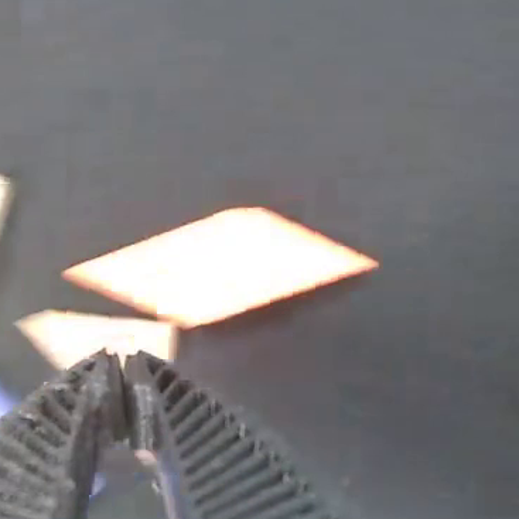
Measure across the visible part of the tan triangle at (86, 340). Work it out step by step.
Actual span ≈ 4.0 cm
Opposite edges: (28, 340), (177, 340)
Span in the image = 177 − 28 = 149 px
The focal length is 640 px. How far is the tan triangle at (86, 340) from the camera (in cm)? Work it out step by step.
Depth = focal length × actual span ÷ span in the image = 640 × 4.0 ÷ 149 = 17.2 cm
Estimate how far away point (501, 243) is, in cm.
17.8
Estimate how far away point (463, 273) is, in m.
0.177
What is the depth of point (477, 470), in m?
0.172
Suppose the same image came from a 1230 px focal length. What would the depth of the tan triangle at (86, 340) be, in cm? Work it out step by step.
Depth = focal length × actual span ÷ span in the image = 1230 × 4.0 ÷ 149 = 33.0 cm
